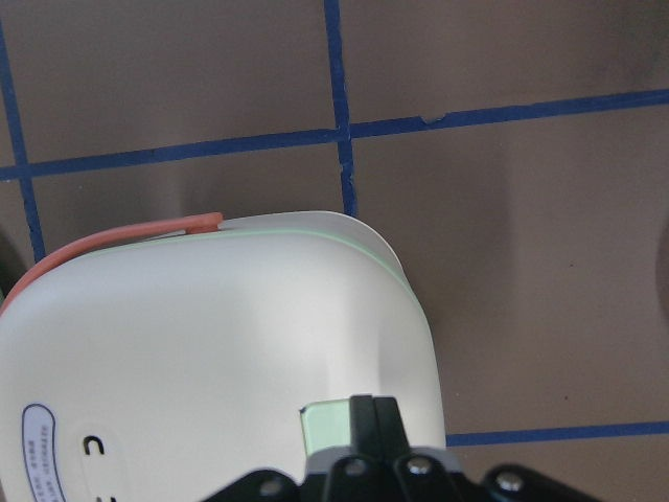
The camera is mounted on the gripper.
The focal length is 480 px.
> what depth is the point at (272,163) at
(in centimetres) No need to be exact.
The depth is 34cm.
> Please report the distance between the lens and the button at (324,427). (in centimetres) No need to be exact.
That's 17cm.
> Depth of the point at (628,437) from the viewer? (in centimetres) No need to be exact.
36cm.
> am i right that the point at (197,27) is further from camera than the point at (347,346)
yes
> Depth estimate for the point at (22,433), please. (in centimetres) No need to be exact.
Looks like 19cm.
> What's the camera depth reading for the point at (230,406)? (in centimetres) No need to be exact.
Around 19cm.
> Work out how far the point at (247,358) is from the camera's viewpoint. (in centimetres) No need to be exact.
19cm or so.
